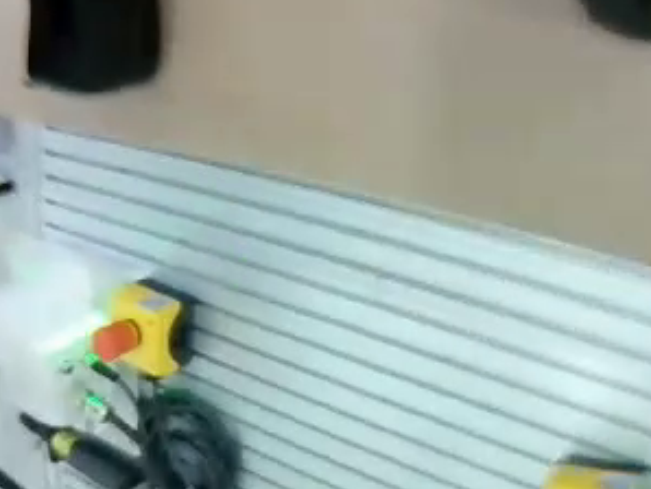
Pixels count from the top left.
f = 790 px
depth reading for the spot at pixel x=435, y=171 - 49.1 cm
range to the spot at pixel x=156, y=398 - 88.1 cm
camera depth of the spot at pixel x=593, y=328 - 59.1 cm
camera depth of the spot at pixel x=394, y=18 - 47.7 cm
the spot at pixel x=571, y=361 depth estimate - 60.9 cm
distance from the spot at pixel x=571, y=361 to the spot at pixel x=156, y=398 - 48.3 cm
